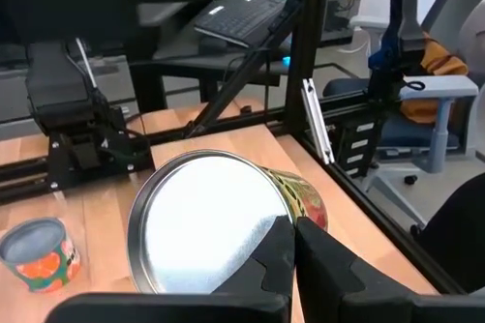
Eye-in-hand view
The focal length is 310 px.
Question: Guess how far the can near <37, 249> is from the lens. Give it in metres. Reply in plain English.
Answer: Close to 0.331 m.

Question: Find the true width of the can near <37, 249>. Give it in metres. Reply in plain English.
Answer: Just about 0.085 m.

